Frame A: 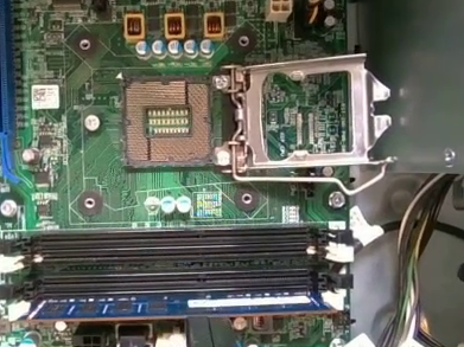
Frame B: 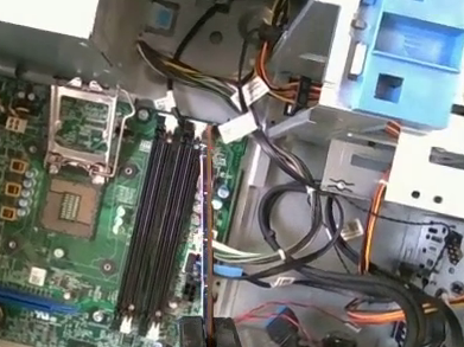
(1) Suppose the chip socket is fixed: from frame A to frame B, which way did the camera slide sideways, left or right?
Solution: right
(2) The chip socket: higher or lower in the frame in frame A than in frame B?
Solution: higher
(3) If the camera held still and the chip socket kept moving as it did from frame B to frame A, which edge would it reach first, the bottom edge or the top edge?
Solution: the top edge
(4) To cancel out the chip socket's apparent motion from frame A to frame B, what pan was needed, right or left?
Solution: left
